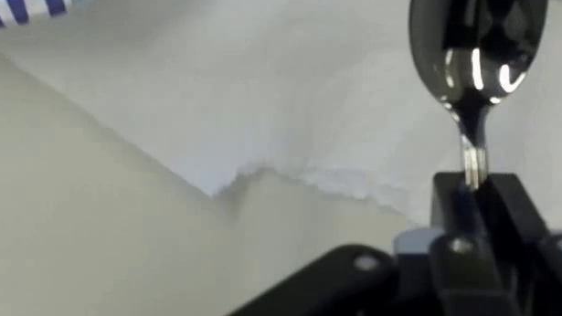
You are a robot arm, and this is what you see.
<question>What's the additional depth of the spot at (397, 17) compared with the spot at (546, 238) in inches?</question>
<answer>6.2</answer>
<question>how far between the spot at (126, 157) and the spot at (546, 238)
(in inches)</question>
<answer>7.3</answer>
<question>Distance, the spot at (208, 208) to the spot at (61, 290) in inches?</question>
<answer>2.6</answer>
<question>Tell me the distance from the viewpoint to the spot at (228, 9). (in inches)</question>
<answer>10.5</answer>
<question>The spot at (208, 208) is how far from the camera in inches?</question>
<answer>11.2</answer>
